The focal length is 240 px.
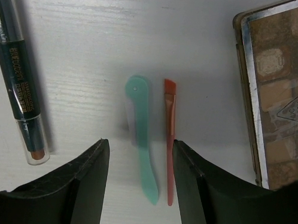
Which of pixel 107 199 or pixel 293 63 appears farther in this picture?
pixel 107 199

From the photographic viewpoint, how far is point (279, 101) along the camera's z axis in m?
0.150

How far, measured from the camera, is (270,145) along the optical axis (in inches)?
6.39

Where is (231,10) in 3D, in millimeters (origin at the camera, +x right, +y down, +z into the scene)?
(47, -58, 135)

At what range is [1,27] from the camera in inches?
5.08

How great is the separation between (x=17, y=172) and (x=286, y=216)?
19.9cm

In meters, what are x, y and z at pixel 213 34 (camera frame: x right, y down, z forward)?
(0.038, -0.046, 0.141)

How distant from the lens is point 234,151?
6.84 inches

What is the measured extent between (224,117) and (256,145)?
28 millimetres

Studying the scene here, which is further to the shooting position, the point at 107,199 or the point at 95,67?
the point at 107,199

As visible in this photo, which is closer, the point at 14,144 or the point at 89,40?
the point at 89,40

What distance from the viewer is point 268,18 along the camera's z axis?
0.424ft

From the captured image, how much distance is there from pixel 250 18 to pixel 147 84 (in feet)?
0.227

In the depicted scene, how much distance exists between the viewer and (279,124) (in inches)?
6.14

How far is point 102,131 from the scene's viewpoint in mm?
169

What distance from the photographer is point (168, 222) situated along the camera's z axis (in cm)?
20.5

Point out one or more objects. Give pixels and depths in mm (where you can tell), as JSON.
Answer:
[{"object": "dark tube", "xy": [16, 67], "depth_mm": 137}, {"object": "green stick", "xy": [143, 139], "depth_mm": 171}, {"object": "thin orange brush", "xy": [169, 142]}, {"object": "brown palette", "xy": [288, 88], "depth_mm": 146}]

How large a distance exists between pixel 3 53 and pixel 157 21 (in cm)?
9.2
